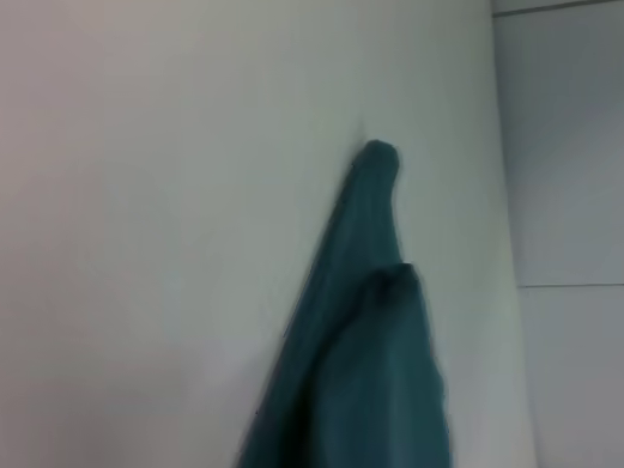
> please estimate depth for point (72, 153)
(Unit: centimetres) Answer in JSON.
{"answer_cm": 14.9}
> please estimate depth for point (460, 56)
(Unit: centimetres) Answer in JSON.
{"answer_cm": 66.2}
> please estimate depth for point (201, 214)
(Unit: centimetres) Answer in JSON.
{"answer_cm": 19.8}
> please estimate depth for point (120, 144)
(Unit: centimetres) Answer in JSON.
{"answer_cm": 16.5}
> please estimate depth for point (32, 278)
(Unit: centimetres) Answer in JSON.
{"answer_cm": 13.6}
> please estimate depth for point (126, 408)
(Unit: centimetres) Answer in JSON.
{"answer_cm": 16.1}
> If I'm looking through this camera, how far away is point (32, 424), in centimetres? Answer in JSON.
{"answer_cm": 13.3}
